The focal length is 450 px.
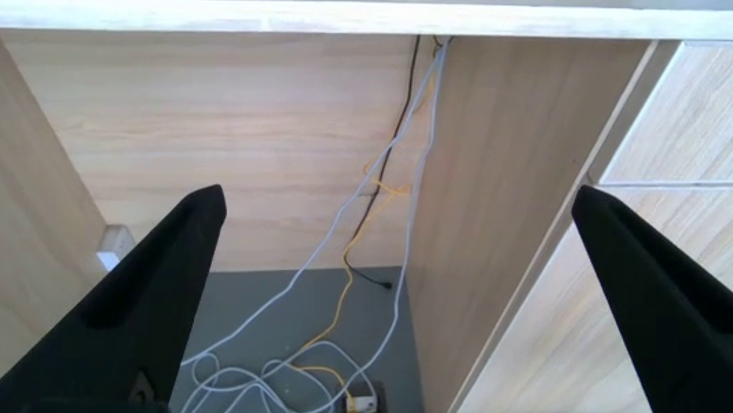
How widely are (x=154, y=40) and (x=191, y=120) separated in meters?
0.16

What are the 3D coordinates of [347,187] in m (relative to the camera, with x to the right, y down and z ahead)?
(-0.042, -0.038, 1.046)

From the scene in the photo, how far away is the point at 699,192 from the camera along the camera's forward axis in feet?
1.33

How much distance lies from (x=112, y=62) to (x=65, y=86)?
4.12 inches

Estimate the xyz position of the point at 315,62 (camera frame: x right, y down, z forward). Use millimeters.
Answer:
(-88, -249, 825)

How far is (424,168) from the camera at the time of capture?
996mm

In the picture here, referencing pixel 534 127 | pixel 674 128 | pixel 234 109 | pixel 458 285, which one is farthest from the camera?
pixel 234 109

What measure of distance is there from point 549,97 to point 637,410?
0.67 meters

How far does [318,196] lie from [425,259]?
0.28 metres

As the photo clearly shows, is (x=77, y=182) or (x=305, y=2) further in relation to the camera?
(x=77, y=182)

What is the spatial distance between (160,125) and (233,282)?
1.565 ft

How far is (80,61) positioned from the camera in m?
0.80

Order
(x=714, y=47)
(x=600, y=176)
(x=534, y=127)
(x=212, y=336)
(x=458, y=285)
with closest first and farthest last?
(x=714, y=47) → (x=600, y=176) → (x=534, y=127) → (x=458, y=285) → (x=212, y=336)

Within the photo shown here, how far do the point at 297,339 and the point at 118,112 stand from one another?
0.63 m

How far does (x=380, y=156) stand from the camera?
984 mm

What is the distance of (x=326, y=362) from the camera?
1.09 m

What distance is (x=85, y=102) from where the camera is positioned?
2.810 ft

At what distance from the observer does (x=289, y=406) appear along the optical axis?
1.03 meters

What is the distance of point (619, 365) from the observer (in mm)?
678

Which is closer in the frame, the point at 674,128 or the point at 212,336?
the point at 674,128

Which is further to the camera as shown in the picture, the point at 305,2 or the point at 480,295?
the point at 480,295

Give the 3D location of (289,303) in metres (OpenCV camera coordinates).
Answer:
(-0.194, 0.250, 1.180)

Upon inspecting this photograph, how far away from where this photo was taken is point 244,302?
118.1 centimetres
